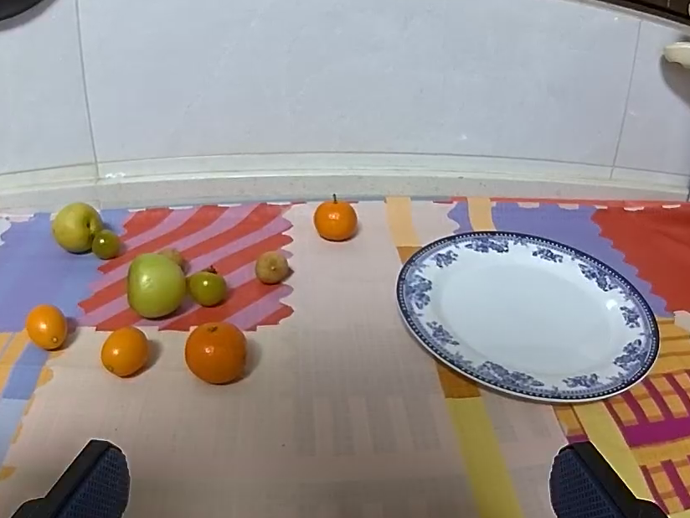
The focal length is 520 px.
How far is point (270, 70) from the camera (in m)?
0.47
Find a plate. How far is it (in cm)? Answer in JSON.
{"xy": [529, 316], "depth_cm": 39.5}
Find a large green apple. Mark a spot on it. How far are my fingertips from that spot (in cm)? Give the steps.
Where the fingertips would meet: pixel (342, 432), depth ≈ 12.9 cm
Large green apple: pixel (157, 286), depth ≈ 36.2 cm
Forward = object depth − fingertip depth = 36.2 − 12.9 = 23.3 cm
Right of the fingertips ≈ -13.4 cm
Down from the fingertips ≈ -4.0 cm
Total distance = √(forward² + right² + down²) = √(23.3² + (-13.4)² + (-4.0)²) = 27.2 cm
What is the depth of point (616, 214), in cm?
53.7
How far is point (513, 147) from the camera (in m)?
0.52
